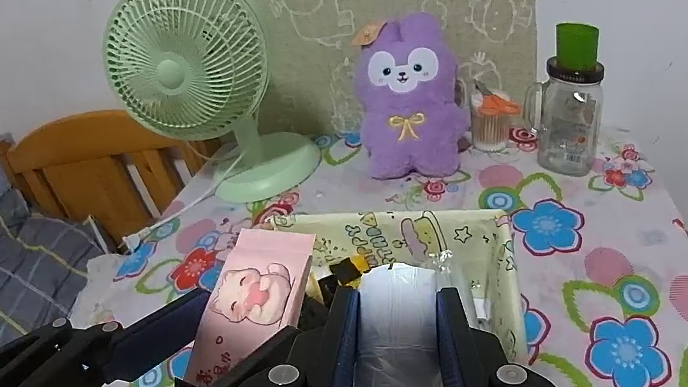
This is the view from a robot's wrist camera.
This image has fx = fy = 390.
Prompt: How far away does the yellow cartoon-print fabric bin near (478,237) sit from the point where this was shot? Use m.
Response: 0.298 metres from the camera.

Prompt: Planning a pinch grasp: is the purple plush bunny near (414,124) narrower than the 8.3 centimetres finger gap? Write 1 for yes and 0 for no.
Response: 0

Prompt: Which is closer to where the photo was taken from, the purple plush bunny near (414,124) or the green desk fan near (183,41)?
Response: The green desk fan is nearer.

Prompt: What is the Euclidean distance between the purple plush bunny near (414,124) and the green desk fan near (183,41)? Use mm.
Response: About 288 millimetres, straight-line.

